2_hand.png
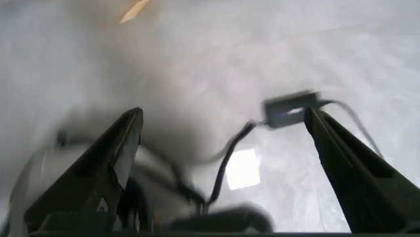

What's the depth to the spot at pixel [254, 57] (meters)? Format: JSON {"value_m": 0.83}
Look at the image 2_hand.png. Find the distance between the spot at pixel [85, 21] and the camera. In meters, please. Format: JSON {"value_m": 0.78}
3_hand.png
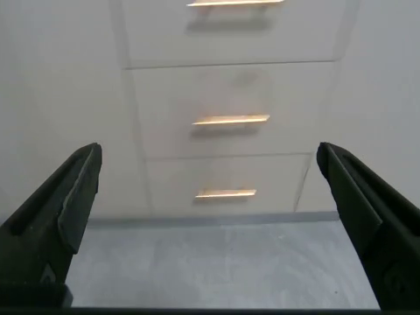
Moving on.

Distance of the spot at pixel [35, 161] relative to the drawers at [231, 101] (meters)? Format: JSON {"value_m": 0.51}
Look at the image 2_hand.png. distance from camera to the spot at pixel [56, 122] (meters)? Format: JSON {"value_m": 0.79}
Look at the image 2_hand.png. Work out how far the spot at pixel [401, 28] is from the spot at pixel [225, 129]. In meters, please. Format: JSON {"value_m": 0.82}
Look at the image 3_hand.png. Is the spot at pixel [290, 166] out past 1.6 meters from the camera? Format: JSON {"value": false}
